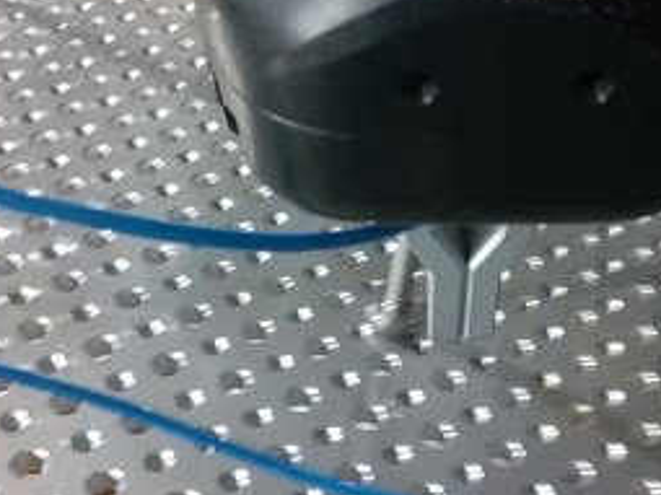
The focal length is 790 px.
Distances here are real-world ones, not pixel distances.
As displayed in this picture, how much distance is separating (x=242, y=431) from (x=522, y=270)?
0.115 metres

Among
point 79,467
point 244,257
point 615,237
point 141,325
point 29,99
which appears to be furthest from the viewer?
point 29,99

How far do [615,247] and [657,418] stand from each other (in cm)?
7.5

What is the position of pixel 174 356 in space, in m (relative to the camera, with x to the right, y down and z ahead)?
(-0.045, 0.032, 0.235)

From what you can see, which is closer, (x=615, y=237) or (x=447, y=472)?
(x=447, y=472)

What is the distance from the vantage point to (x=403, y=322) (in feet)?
0.813

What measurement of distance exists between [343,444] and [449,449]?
0.030 metres

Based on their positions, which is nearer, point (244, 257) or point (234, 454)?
point (234, 454)

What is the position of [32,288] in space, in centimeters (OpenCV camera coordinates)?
(-9.0, 1.3, 24.8)

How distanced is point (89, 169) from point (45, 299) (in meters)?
0.061

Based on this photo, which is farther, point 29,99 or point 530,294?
point 29,99

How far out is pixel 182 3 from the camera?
14.87 inches

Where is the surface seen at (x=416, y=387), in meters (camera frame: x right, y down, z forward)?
(0.026, 0.042, 0.233)

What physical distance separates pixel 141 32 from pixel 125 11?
0.017 meters

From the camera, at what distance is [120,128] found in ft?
1.015

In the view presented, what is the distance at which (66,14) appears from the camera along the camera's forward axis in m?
0.361

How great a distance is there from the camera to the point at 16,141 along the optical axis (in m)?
0.296

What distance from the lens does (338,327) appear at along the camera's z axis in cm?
24.7

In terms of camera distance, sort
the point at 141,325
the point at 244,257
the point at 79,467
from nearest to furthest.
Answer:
1. the point at 79,467
2. the point at 141,325
3. the point at 244,257

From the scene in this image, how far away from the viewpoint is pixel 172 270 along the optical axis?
0.258 meters

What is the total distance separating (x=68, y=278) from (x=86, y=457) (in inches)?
2.54

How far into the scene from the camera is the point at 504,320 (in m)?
0.256

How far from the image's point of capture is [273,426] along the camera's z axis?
8.67 inches
